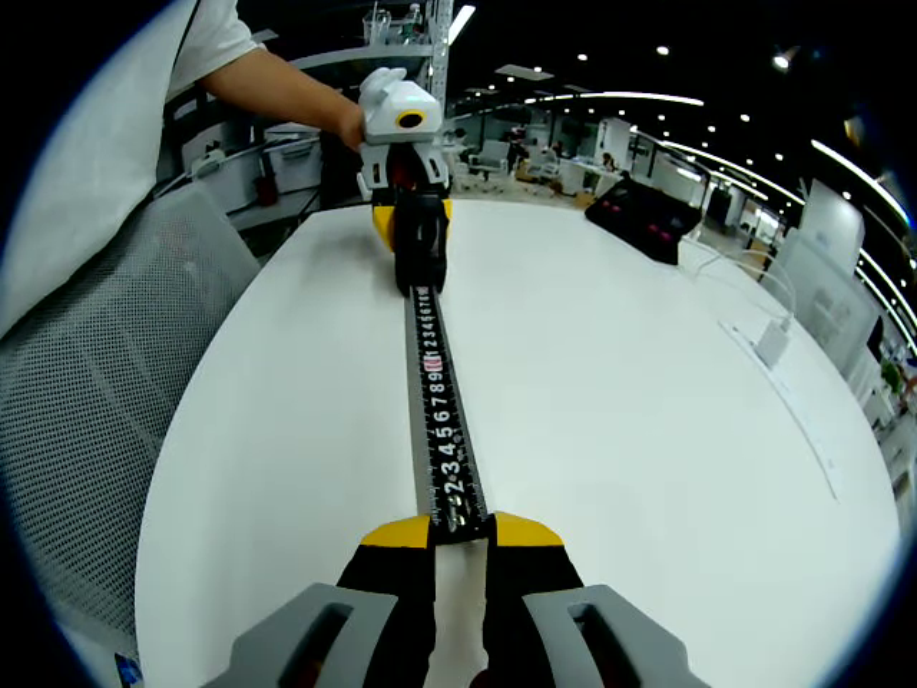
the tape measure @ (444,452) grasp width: 2.9 cm.
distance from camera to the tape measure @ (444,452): 14.4 cm.
